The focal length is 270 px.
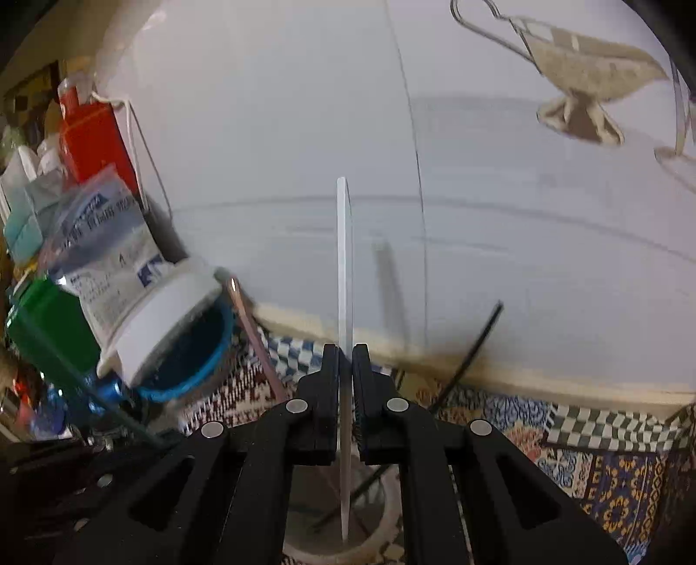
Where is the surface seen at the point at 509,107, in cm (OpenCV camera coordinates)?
(8.6, -9.1, 9.3)

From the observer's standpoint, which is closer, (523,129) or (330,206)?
(523,129)

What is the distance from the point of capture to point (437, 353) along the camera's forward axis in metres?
0.24

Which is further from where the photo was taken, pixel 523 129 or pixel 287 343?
pixel 287 343

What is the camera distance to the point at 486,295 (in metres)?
0.18

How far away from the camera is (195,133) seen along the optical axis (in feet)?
0.67

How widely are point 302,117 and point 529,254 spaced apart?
0.569 ft

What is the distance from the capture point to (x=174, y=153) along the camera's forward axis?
9.31 inches

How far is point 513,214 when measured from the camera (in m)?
0.13

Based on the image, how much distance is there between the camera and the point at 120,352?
0.20 m

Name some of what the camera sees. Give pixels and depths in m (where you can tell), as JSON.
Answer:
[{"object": "white cup", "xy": [383, 526]}, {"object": "white chopstick", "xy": [344, 261], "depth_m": 0.129}, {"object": "green box", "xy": [48, 335]}]

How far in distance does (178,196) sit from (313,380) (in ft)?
1.04

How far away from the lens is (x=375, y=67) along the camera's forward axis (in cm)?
11.1

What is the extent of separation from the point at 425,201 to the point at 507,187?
0.05 m

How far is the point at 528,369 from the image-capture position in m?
0.20

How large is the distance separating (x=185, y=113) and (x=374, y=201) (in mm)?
209

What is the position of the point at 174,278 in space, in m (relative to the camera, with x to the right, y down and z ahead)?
(-0.169, -0.009, 0.236)

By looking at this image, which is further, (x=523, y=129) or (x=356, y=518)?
(x=356, y=518)
